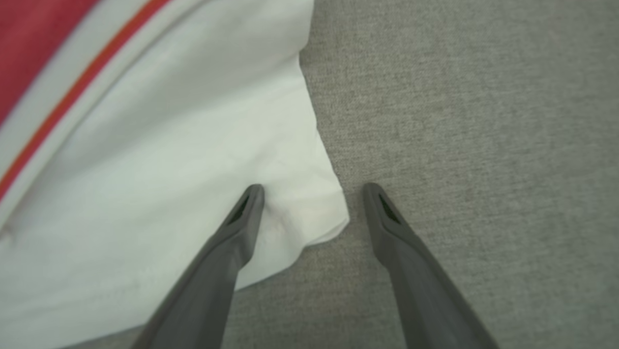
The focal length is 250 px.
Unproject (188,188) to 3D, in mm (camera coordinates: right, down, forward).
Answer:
(-46, 5, 94)

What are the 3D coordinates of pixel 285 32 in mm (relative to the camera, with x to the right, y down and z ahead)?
(-8, -50, 88)

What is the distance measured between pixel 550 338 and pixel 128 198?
0.157 metres

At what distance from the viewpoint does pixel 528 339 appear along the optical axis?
0.083 meters

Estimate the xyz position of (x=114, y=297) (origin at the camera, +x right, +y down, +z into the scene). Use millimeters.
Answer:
(-70, 45, 88)

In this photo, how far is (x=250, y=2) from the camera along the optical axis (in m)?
0.078

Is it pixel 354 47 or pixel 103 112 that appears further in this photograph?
pixel 354 47

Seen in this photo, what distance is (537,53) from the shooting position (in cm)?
10.7

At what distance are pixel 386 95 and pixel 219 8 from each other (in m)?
0.068

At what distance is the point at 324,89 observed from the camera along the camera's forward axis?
103mm

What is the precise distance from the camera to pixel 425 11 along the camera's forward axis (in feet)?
0.369

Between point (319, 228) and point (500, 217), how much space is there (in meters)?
0.065

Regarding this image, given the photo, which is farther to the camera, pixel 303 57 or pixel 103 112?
pixel 303 57

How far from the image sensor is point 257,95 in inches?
3.94

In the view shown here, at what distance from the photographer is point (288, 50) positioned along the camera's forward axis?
0.096 meters

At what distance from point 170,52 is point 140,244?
6.9cm

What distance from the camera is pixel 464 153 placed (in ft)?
0.315

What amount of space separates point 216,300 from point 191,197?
4.2 cm

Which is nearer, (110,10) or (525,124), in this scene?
(110,10)

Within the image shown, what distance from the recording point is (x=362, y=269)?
8.8 cm

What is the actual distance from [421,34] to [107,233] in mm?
151
